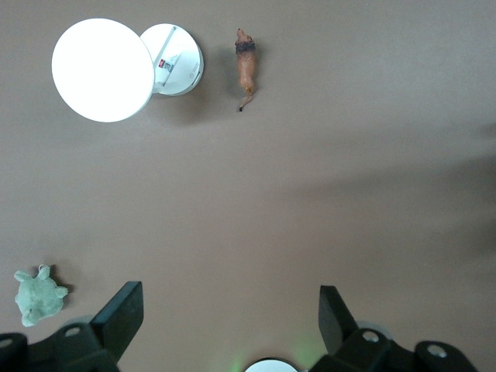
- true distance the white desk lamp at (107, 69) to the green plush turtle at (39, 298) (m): 0.541
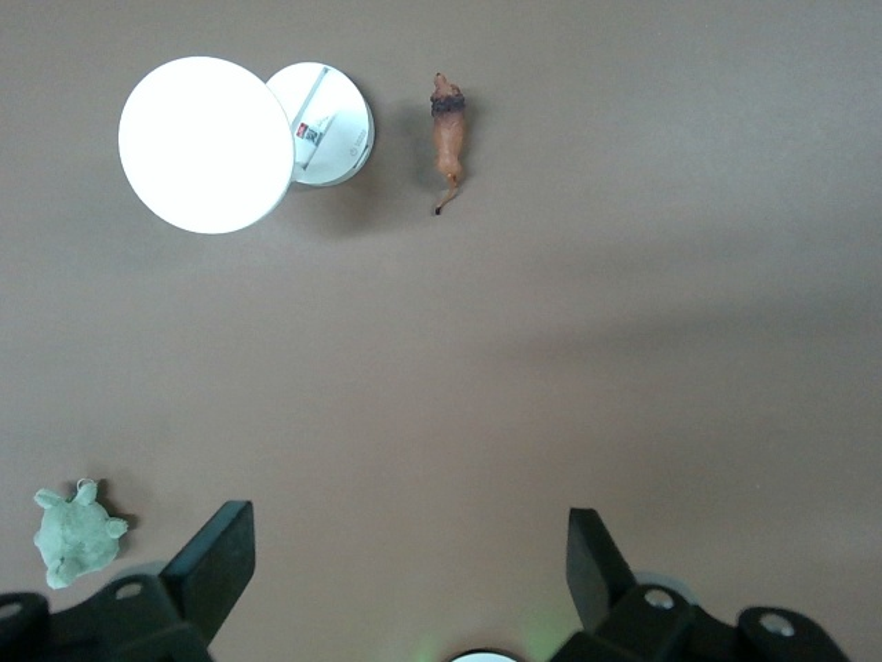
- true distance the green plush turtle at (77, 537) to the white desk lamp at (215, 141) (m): 0.541
